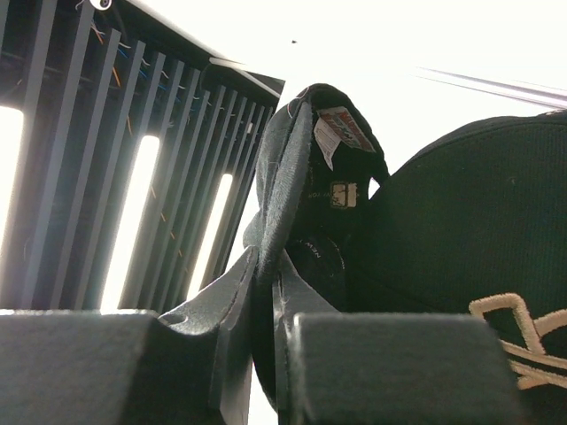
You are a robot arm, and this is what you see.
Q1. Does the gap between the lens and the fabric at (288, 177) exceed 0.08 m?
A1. Yep.

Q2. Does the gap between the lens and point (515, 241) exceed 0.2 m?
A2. Nope.

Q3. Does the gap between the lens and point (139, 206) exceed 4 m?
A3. Nope.

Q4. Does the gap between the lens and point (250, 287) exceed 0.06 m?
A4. Yep.

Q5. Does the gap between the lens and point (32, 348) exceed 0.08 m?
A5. Nope.

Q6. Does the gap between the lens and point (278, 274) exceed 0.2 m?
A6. Nope.

